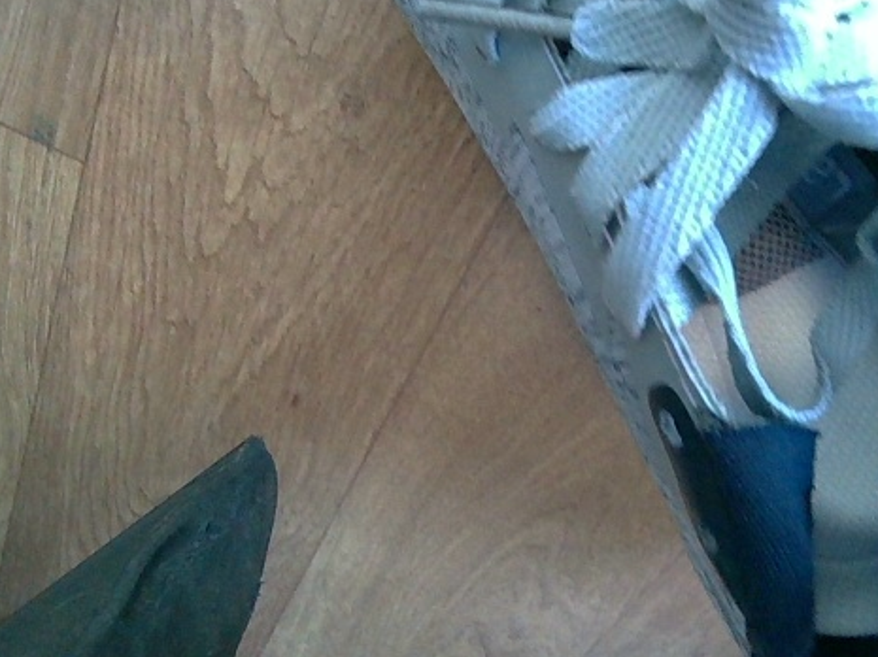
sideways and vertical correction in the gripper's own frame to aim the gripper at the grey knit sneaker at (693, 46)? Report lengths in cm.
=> 1.2 cm to the right / 5.3 cm up
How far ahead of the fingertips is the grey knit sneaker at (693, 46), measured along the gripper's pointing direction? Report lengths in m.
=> 0.008 m
